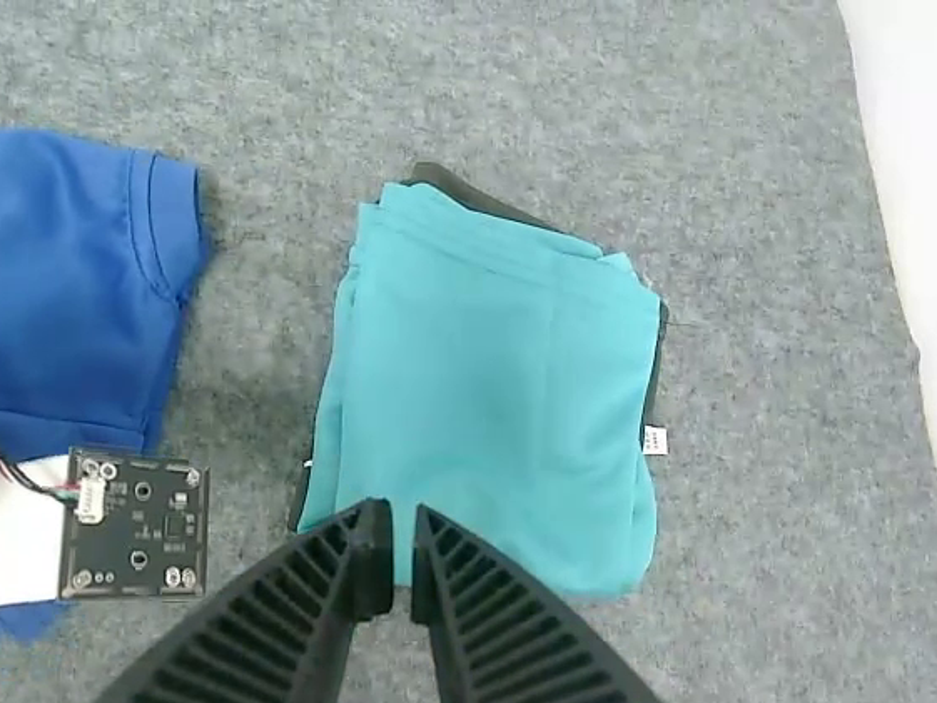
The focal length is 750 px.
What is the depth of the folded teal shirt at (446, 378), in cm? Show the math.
Real span ≈ 14.7 cm
Opposite edges: (329, 361), (649, 410)
Span in the image = sqrt((649 - 329)^2 + (410 - 361)^2) = 324 px
Depth = focal length * real span / span in the image = 750 * 14.7 / 324 = 34.0 cm
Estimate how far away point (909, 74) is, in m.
0.487
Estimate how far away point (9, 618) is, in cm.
28.0
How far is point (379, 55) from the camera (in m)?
0.391
